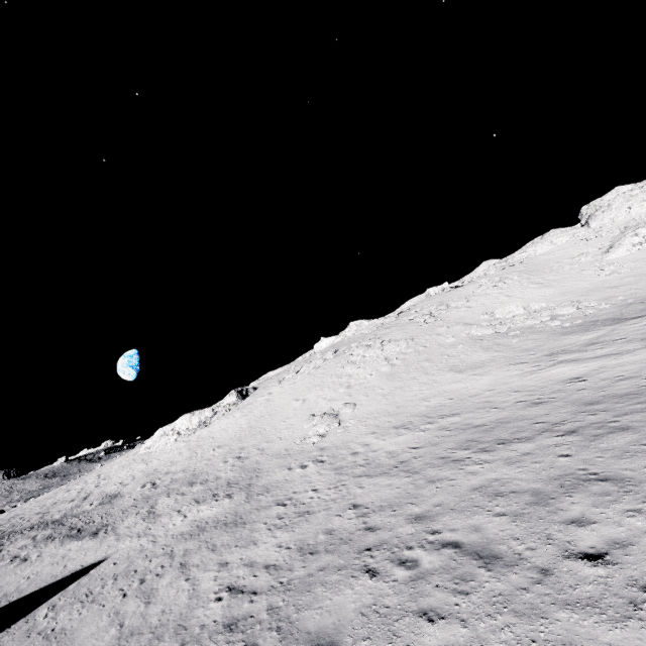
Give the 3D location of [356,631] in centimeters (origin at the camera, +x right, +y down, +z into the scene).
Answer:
(74, 678, 710)

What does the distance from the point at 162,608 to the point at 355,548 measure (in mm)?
7111

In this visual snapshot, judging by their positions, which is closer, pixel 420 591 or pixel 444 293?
pixel 420 591

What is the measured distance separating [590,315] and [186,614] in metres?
31.6

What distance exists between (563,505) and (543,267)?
4429 cm

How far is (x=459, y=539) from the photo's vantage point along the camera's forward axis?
862 centimetres

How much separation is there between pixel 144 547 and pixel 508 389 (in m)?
21.0

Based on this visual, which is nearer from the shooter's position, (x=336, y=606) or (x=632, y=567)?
(x=632, y=567)

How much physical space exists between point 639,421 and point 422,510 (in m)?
7.66

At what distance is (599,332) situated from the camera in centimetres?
2169

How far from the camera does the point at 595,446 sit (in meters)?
10.2

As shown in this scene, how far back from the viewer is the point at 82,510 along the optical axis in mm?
25516

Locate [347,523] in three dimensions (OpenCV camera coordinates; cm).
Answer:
(90, 730, 1177)

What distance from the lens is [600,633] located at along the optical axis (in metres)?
5.26

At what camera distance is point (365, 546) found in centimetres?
998

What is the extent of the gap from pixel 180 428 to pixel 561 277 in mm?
48680

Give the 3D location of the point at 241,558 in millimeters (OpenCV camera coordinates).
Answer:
(-3070, 8904, 12203)

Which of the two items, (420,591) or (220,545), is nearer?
(420,591)

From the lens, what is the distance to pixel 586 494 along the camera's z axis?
8391 mm

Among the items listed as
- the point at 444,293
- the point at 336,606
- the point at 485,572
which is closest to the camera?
the point at 485,572

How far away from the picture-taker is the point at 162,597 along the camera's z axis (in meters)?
11.7

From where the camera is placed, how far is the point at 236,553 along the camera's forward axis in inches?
500

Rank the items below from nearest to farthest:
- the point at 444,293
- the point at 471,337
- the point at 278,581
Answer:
1. the point at 278,581
2. the point at 471,337
3. the point at 444,293
